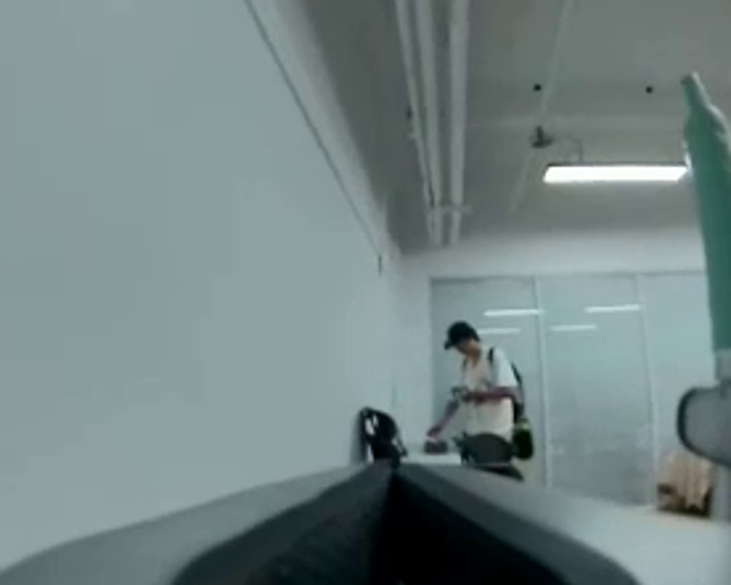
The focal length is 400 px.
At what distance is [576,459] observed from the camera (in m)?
3.387

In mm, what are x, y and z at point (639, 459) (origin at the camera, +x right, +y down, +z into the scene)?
(2633, 1651, 3257)

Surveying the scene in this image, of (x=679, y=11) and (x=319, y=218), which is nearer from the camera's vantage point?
(x=319, y=218)

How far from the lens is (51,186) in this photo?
1.400 ft

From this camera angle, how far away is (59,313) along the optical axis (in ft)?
1.474

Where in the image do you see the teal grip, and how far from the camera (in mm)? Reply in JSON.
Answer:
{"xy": [719, 234], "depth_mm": 124}

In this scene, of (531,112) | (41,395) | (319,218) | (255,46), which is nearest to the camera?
(41,395)

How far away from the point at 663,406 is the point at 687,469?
2.476 feet

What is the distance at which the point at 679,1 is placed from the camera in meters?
1.946

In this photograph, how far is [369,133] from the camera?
2.609 m

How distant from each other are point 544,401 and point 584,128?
2.593 meters

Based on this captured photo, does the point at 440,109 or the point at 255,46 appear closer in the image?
the point at 255,46

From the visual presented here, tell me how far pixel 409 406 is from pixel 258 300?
9.852 feet

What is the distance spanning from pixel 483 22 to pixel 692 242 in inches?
125.17

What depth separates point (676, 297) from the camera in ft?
11.304

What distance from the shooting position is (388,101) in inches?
119.94

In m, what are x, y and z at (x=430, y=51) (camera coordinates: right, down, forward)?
(0.296, -1.109, 1.632)

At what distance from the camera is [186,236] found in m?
0.723
